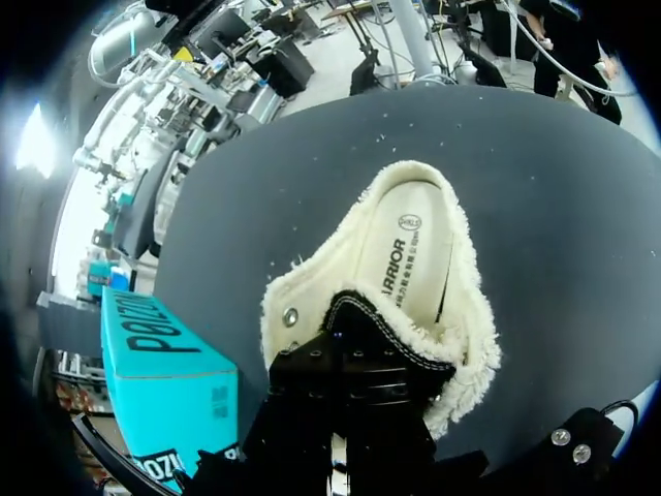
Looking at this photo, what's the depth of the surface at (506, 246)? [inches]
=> approximately 5.3 in
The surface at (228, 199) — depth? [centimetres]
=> approximately 31.1 cm
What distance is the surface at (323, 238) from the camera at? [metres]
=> approximately 0.209 m
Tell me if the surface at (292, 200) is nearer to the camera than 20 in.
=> yes
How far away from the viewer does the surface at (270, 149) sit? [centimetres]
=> approximately 29.7 cm
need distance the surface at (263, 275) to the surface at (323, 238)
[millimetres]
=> approximately 83 mm
